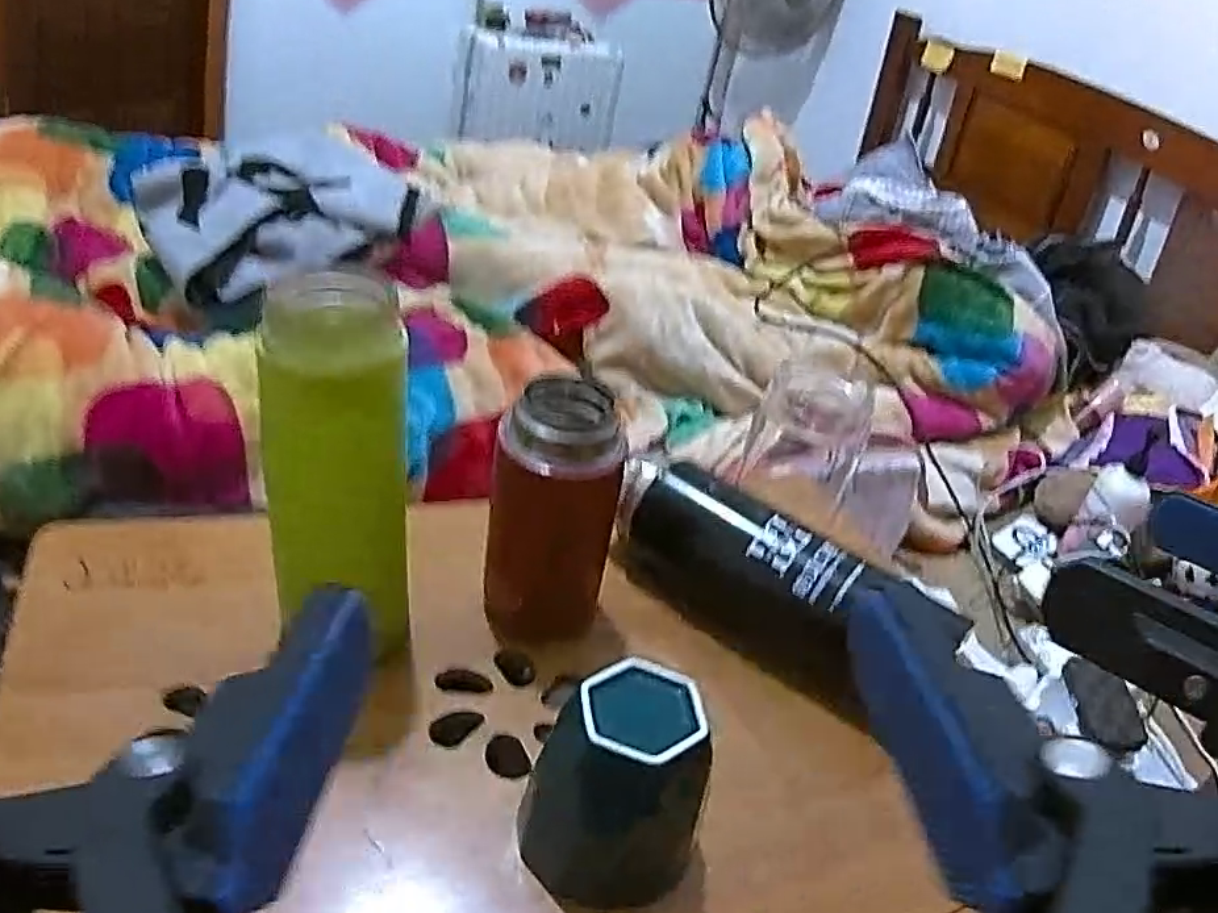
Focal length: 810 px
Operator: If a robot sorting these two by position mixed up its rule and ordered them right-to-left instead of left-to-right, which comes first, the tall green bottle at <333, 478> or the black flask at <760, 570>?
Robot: the black flask
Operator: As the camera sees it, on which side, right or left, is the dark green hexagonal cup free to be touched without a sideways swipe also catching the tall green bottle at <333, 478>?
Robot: right
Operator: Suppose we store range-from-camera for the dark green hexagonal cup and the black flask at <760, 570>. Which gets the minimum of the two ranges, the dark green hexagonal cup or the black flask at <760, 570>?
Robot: the dark green hexagonal cup
